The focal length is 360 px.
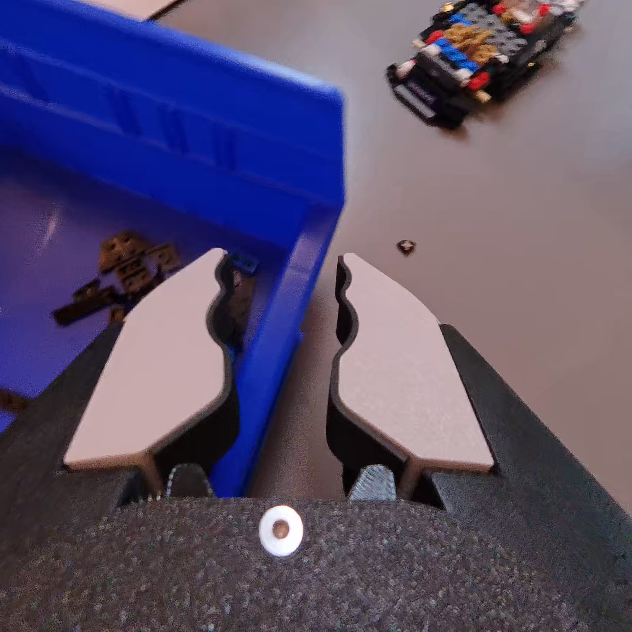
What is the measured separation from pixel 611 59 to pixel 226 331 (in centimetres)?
35.4

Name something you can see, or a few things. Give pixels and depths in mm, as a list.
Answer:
- partly stripped lego car (490, 43): 228 mm
- blue bin (137, 94): 129 mm

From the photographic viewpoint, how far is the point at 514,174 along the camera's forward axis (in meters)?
0.236

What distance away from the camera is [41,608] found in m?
0.043

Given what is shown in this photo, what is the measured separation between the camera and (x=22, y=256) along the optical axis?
0.182 metres

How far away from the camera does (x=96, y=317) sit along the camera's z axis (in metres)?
0.181

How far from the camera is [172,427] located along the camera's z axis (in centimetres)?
6.6

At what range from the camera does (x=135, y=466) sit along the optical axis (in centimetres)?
6.1

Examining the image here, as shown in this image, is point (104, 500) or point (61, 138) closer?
point (104, 500)

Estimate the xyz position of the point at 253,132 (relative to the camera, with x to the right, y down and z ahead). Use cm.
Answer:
(-2.5, -7.2, 13.2)

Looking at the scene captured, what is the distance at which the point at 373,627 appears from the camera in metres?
0.045

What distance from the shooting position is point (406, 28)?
252 millimetres

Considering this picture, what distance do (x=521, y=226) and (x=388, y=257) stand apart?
0.087 meters

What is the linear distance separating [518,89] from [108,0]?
29.5 cm

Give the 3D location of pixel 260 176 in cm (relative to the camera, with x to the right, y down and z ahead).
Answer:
(-2.5, -6.3, 15.3)
